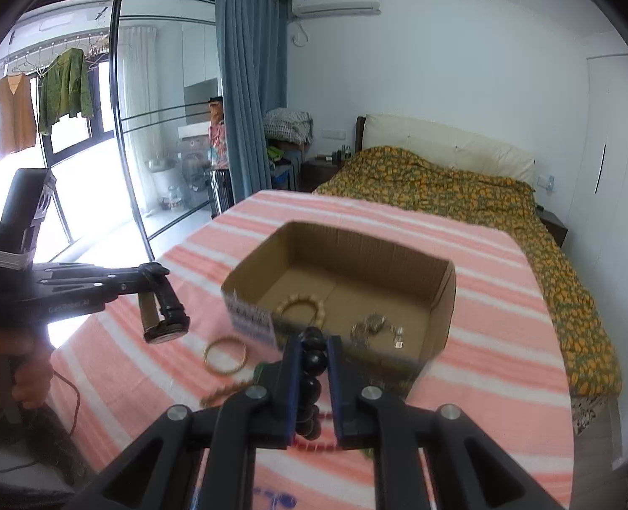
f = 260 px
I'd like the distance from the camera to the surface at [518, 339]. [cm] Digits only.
32.5
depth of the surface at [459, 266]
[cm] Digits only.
50.9
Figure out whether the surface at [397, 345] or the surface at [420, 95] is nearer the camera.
surface at [397, 345]
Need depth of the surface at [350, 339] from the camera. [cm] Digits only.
35.2
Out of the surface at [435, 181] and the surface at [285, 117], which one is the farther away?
surface at [285, 117]
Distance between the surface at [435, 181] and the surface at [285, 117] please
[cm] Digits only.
148.4
